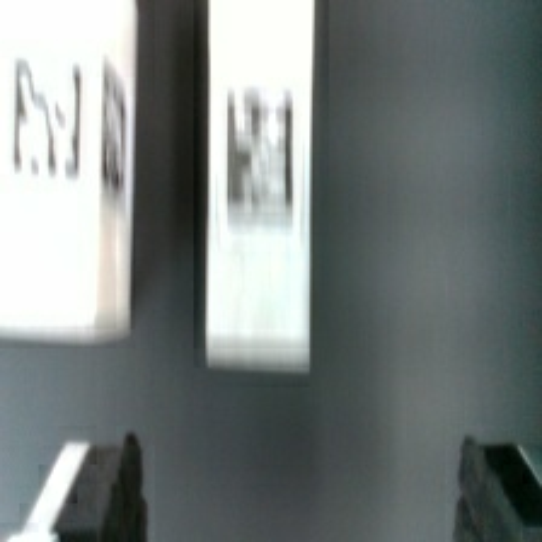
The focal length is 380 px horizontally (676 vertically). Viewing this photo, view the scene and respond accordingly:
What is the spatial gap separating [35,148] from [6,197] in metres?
0.01

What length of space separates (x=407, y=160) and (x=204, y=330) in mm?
85

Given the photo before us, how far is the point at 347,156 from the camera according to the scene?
0.476 feet

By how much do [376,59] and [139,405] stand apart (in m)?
0.12

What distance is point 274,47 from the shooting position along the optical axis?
11.3cm

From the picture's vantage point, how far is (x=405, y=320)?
0.474ft

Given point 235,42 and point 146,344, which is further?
point 146,344

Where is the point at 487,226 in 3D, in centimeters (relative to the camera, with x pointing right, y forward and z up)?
(8.2, 14.8, 0.9)

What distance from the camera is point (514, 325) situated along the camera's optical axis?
148 millimetres

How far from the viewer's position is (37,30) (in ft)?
0.36

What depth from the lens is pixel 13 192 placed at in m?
0.11

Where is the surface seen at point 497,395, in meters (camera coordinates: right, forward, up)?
(0.085, 0.147, -0.028)

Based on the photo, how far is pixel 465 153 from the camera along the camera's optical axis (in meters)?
0.15

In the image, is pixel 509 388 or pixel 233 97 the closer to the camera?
pixel 233 97

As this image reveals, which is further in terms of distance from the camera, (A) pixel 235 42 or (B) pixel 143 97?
(B) pixel 143 97

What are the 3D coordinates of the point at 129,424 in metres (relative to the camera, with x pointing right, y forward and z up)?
(-0.053, 0.139, -0.032)

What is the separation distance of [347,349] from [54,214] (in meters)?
0.10

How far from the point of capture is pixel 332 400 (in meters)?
0.14

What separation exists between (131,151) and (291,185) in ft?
0.21

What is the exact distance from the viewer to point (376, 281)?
144mm

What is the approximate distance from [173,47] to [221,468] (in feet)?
0.29
